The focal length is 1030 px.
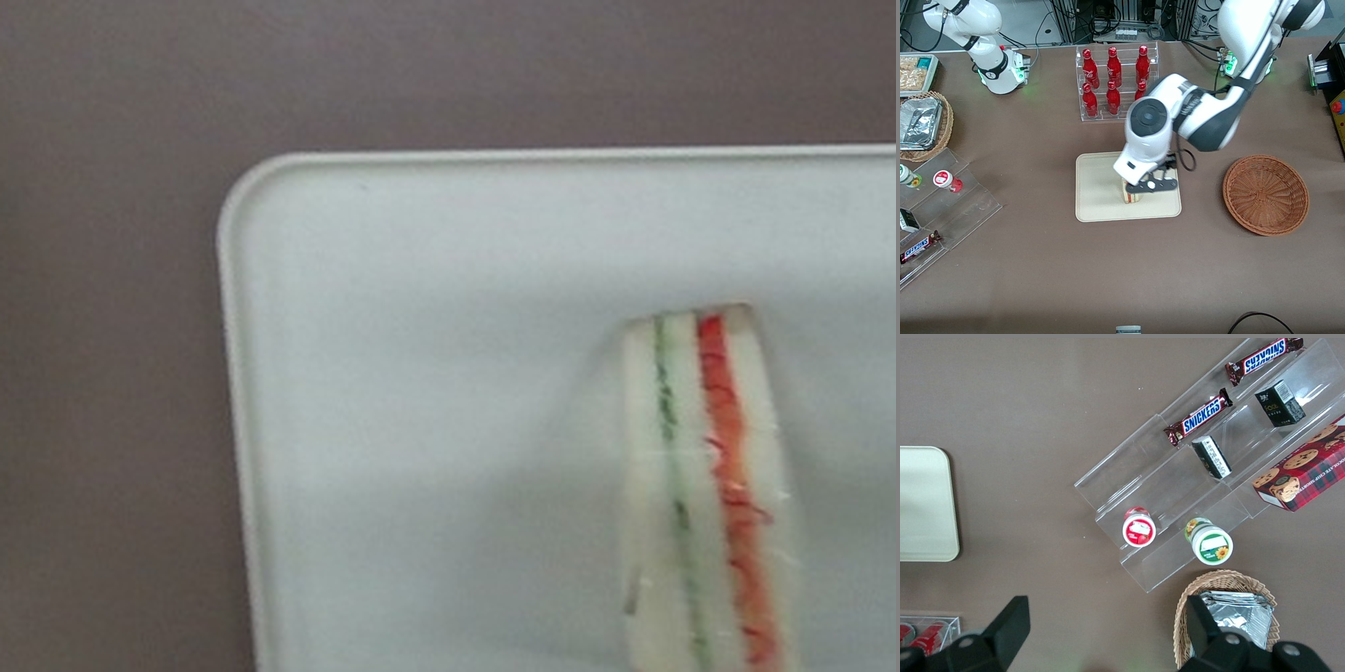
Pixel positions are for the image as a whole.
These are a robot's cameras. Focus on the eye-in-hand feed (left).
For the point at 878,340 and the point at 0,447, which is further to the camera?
the point at 0,447

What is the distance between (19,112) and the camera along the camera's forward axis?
401 millimetres

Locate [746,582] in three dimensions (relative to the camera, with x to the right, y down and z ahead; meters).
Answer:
(0.095, 0.079, 0.321)

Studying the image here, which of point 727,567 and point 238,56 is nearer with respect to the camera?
point 727,567

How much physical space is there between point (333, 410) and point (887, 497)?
8.68 inches

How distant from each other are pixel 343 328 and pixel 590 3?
15.1 centimetres

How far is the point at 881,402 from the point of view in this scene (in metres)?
0.38

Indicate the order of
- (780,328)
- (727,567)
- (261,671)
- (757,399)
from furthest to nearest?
(261,671) > (780,328) > (757,399) > (727,567)

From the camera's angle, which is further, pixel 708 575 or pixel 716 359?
pixel 716 359

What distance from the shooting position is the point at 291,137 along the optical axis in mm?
391

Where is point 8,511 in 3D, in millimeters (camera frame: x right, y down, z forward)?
(-181, 73, 438)

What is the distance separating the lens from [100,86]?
0.40 metres

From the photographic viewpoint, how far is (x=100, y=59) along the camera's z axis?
0.39 metres

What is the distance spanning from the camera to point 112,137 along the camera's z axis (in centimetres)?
39.9

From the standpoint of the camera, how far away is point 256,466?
16.45 inches

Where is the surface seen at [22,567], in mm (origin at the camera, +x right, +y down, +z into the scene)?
(-178, 98, 443)

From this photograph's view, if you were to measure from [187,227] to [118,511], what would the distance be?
0.12 metres

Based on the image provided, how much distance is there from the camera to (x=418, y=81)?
38.1 centimetres

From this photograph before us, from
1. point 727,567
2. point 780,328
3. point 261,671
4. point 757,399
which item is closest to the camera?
point 727,567

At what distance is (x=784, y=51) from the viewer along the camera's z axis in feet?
1.19

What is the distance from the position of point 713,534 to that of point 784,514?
0.03 metres

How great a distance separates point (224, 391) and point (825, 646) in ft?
0.87

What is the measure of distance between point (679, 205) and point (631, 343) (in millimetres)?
54
